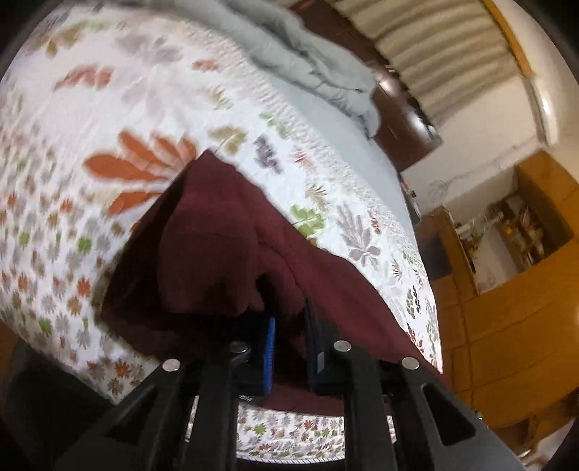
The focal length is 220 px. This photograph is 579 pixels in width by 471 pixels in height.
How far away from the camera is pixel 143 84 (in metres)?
0.19

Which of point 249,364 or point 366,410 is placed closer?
point 366,410

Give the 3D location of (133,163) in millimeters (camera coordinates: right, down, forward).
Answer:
(-143, -76, 158)

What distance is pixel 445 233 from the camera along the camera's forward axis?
2007 mm

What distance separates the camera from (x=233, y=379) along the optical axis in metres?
0.06

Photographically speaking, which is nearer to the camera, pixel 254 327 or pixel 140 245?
pixel 254 327

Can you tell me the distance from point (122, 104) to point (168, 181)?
0.12 meters

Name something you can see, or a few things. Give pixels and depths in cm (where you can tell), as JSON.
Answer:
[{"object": "floral quilt", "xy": [91, 120]}, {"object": "crumpled grey blanket", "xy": [308, 69], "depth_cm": 75.0}, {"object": "dark wooden headboard", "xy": [402, 120], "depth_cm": 160.8}]

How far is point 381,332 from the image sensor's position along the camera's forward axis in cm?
32.0

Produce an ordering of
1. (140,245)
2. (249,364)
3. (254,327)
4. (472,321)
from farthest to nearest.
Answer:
(472,321), (140,245), (254,327), (249,364)

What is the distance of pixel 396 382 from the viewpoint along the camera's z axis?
0.06 metres

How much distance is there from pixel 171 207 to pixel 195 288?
101 millimetres

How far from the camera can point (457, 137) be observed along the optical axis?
1589 millimetres

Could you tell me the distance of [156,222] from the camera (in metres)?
0.15

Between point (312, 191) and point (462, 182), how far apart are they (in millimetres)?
2584

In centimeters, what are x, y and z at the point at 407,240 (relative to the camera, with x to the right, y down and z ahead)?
(52.3, -2.3, 88.1)

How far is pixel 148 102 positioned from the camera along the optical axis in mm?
186

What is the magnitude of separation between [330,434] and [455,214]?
2.94m
